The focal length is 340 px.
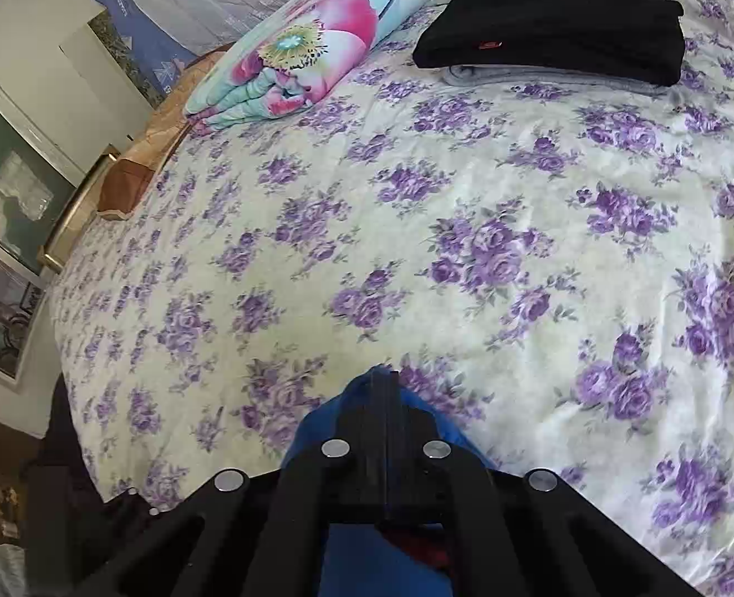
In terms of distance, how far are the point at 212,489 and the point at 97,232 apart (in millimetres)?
990

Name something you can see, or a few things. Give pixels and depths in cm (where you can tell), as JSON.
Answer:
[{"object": "rolled floral quilt", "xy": [306, 39], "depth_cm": 33.3}, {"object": "blue pants", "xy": [378, 583]}]

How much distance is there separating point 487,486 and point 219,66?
2.505ft

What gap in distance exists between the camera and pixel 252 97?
0.427 meters

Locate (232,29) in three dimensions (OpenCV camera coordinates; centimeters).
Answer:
(-41.1, -78.3, 71.3)

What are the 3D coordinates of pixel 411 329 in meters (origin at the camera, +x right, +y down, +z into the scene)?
(0.025, 0.018, 0.194)

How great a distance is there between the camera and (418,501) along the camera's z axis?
0.066 meters

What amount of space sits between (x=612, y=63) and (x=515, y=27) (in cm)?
9.2

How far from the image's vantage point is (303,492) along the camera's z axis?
0.063 m

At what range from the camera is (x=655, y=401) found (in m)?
0.111

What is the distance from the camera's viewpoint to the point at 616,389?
12.4cm

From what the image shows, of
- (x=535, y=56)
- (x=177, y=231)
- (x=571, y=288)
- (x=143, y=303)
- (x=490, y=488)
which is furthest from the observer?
(x=177, y=231)

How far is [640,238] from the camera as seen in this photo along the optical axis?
0.146m

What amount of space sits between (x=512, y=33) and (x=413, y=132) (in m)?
0.137

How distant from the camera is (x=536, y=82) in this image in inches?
9.61

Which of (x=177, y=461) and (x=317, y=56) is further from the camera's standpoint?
(x=317, y=56)

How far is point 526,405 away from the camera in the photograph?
14.2cm

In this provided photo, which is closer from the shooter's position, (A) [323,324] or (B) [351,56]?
(A) [323,324]
